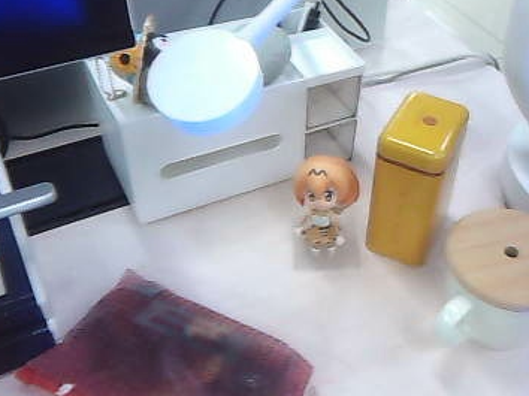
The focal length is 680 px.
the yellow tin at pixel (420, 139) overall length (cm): 15.1
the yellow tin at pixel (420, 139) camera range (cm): 55.3
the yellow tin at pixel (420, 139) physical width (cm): 6.4
